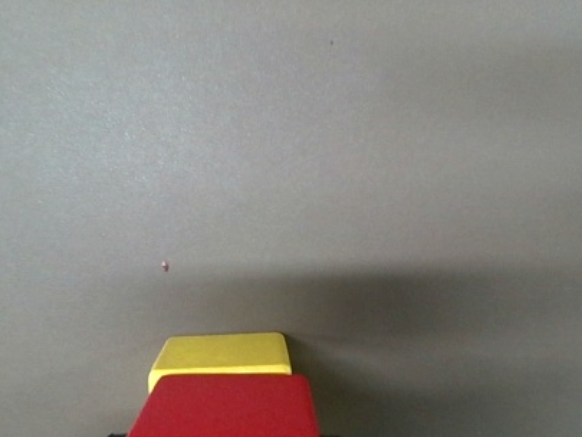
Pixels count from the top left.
3D distance between point (183,396) and point (522,120) ... 18.0 centimetres.
point (253,82) depth value ... 23.3 centimetres.
point (183,396) vs point (581,9) nearer ... Point (183,396).
farther-by point (474,115) vs point (158,377) ... 6.7 centimetres.
3D dist point (545,32) to point (253,82) ... 12.4 centimetres.
point (522,120) z-depth ... 24.3 centimetres.
